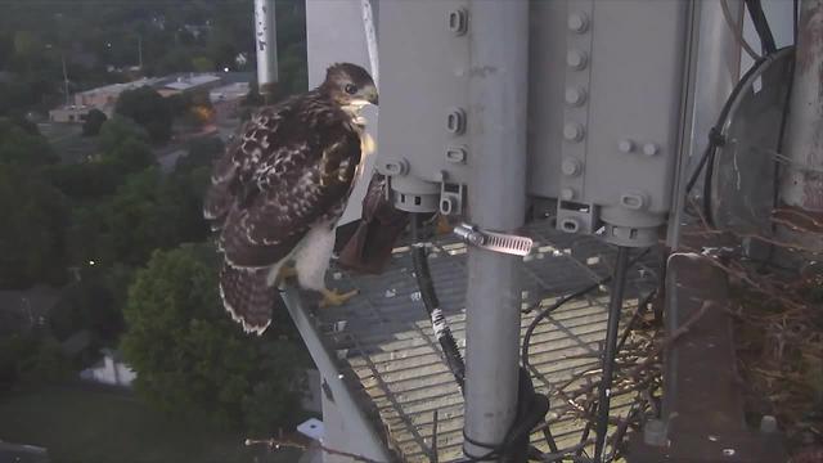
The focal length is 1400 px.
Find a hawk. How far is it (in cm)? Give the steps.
Pixel: (288, 194)
Edge pixels: (237, 320), (342, 63)
Size in the image = √((342 − 237)² + (320 − 63)²) = 278 px
Physical size ≈ 47.0 cm
Distance = focal length × physical size ÷ size in the image = 1400 × 47.0 ÷ 278 = 236.7 cm
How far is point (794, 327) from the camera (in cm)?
169.5
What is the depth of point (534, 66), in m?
1.459
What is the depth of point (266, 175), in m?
2.360
